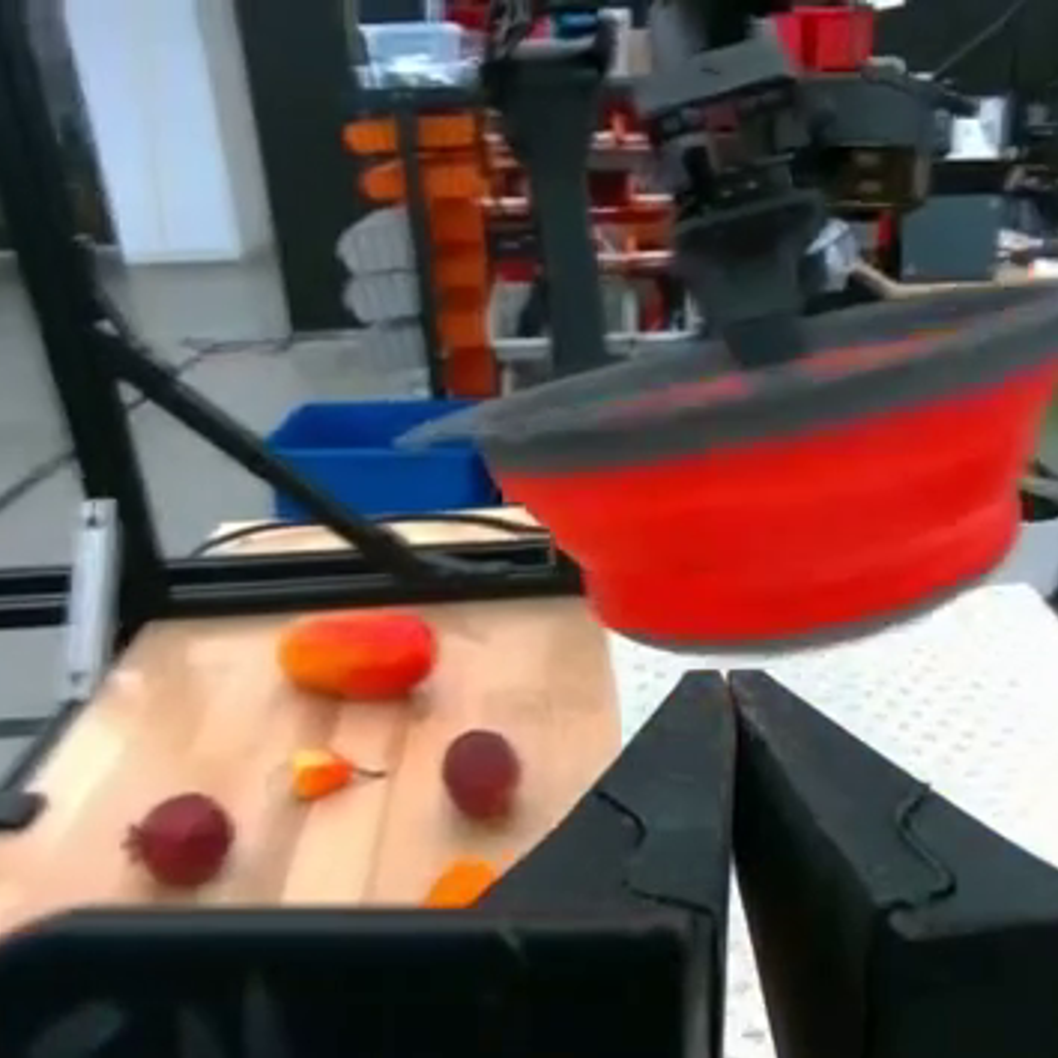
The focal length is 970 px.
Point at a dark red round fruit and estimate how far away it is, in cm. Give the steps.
Location: (180, 838)
Opposite edges: (152, 806), (217, 872)
Span in the image = √((217 − 152)² + (872 − 806)²) = 93 px
True span ≈ 4.9 cm
Depth = focal length × true span / span in the image = 970 × 4.9 / 93 = 51.1 cm
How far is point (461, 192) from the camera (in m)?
2.64
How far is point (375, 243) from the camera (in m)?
2.80
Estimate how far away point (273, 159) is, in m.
4.41
